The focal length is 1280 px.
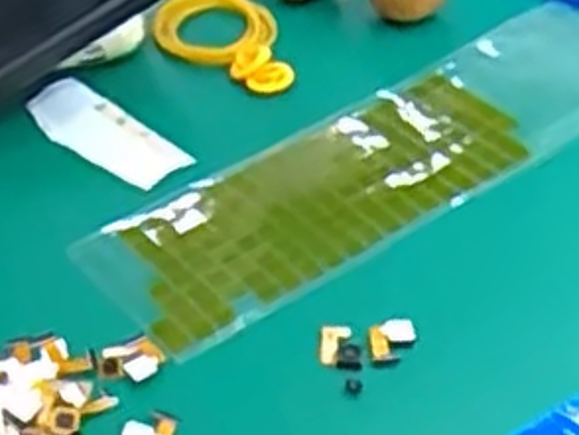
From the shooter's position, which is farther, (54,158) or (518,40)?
(518,40)

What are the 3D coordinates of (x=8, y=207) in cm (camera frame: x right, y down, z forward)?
(-11.2, -0.4, 50.6)

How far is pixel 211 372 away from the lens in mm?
429

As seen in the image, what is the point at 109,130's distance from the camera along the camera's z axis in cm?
52.4

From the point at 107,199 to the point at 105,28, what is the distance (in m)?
0.079

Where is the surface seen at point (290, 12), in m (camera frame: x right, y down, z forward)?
(0.000, -0.097, 0.605)

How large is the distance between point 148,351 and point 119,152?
0.382ft

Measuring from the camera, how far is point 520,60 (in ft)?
1.846

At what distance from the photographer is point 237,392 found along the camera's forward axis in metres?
0.422

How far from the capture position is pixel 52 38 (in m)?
0.517

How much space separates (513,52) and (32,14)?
0.692 ft

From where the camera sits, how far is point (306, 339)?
0.440m

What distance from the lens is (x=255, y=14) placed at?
594 mm

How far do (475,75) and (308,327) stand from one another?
0.562 feet

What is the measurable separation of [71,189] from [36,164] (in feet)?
0.065

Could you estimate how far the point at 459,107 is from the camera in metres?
0.550

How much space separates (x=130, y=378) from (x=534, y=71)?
23.6 cm

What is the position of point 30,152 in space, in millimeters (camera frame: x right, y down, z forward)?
(-106, -27, 517)

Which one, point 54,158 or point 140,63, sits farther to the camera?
point 140,63

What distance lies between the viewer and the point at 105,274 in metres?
0.487
